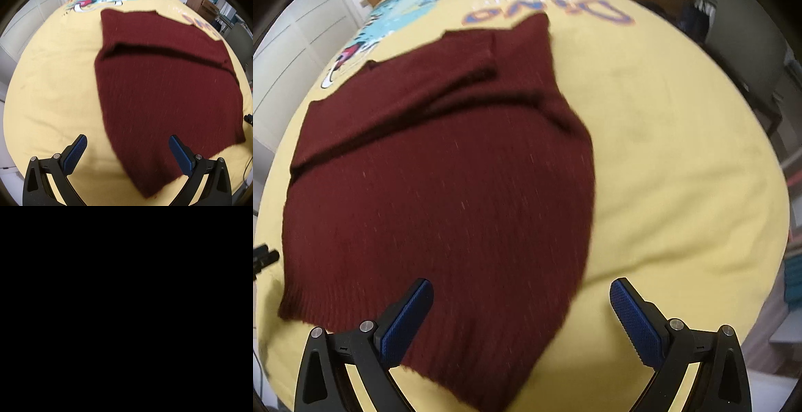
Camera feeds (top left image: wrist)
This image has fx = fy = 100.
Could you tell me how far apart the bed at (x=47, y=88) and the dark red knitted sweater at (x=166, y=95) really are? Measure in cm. Approximately 24 centimetres.
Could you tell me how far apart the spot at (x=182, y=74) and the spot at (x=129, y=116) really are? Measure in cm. Approximately 13 centimetres.
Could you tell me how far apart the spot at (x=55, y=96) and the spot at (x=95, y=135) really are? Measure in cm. Approximately 11 centimetres.
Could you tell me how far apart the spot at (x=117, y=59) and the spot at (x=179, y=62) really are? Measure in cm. Approximately 13 centimetres.
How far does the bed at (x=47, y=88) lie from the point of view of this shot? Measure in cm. Approximately 15 centimetres.
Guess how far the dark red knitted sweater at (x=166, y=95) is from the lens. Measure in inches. Approximately 6 inches.
